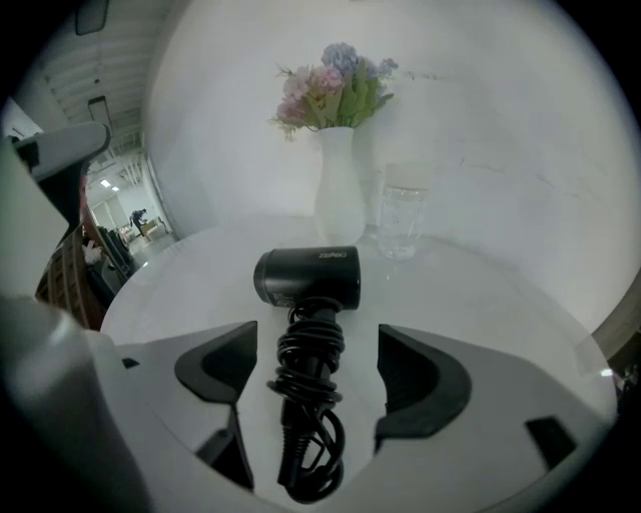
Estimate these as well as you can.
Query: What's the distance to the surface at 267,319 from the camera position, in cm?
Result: I'd say 18.1 centimeters.
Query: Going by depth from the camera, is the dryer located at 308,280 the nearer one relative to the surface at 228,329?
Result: no
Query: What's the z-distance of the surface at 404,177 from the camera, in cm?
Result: It's roughly 18.4 centimeters from the lens.
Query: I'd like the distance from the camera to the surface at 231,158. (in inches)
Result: It's about 18.5 inches away.
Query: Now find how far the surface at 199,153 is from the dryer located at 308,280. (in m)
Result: About 0.911 meters apart.
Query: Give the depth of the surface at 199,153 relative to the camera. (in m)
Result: Close to 0.566 meters.
